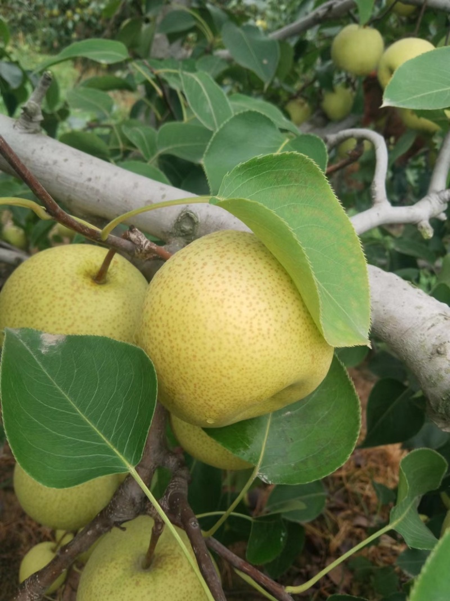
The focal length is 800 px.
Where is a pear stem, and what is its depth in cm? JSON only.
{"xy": [153, 541], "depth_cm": 38.8}
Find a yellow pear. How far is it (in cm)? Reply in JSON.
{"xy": [230, 332], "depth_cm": 32.3}
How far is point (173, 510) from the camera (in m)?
0.392
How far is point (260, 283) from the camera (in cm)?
33.0
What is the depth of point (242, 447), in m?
0.386
